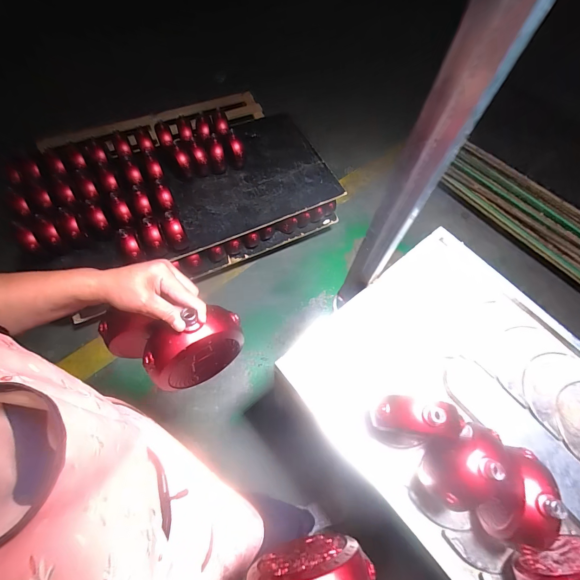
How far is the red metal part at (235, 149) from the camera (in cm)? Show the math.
Edge pixels: (231, 130), (239, 168)
Physical size ~ 16.0 cm
Size in the image = sqrt((239 - 231)**2 + (168 - 130)**2) = 39 px
Focal length ~ 310 px
Depth = focal length * physical size / size in the image = 310 * 16.0 / 39 = 127.2 cm
